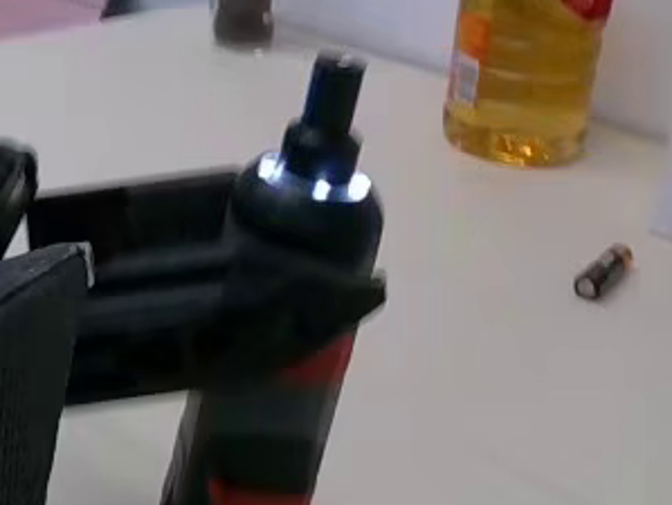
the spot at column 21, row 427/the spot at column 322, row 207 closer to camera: The spot at column 21, row 427.
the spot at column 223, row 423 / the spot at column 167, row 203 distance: 49mm.
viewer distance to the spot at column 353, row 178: 172mm.
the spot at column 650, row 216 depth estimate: 549mm.
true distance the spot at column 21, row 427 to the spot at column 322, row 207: 90mm.
